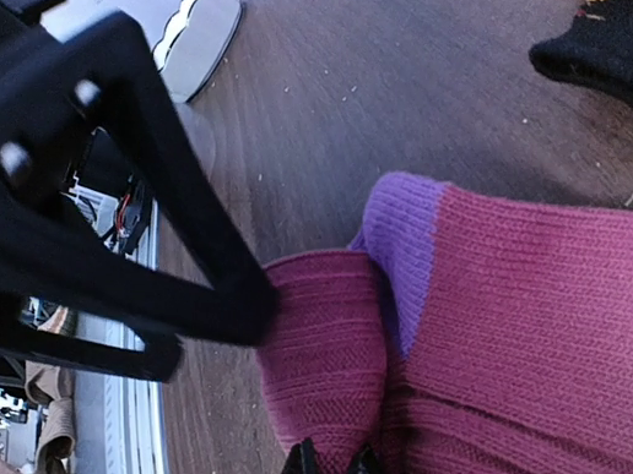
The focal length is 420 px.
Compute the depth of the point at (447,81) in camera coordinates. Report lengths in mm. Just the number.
116
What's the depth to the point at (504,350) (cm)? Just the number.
7.6
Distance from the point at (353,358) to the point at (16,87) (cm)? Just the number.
9.0
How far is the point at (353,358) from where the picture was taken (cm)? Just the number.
9.4
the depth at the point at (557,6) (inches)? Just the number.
3.5
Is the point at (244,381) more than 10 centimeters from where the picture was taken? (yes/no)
Yes.
